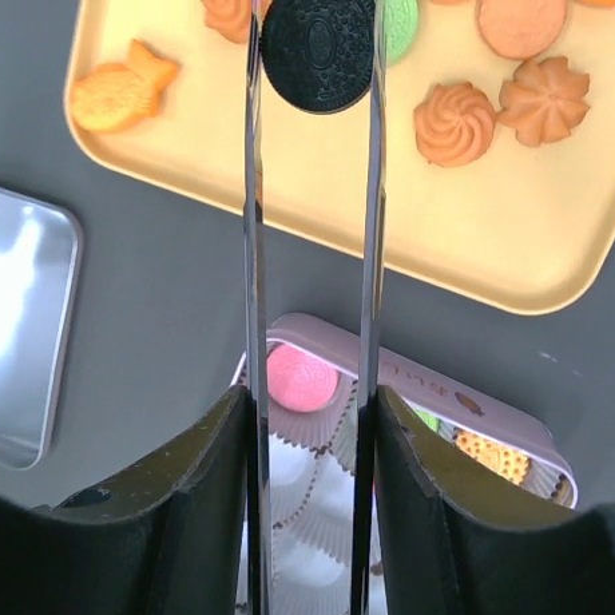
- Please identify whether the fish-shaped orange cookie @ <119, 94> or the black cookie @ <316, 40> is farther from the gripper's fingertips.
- The fish-shaped orange cookie.
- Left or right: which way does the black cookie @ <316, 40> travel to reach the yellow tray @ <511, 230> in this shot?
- Right.
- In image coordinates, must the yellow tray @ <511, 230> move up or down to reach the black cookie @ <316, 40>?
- Up.
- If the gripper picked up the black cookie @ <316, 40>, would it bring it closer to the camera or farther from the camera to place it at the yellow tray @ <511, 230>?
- Farther.
